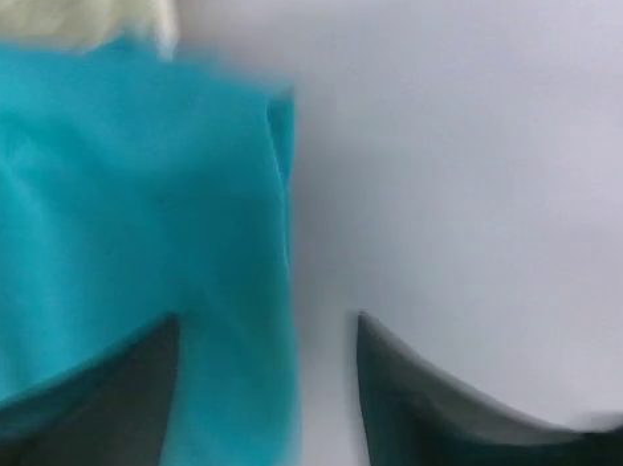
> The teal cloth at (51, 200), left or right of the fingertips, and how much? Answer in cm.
I'd say 7.6 centimetres to the left.
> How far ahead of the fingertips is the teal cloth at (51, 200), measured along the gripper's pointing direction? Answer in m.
About 0.049 metres, forward only.
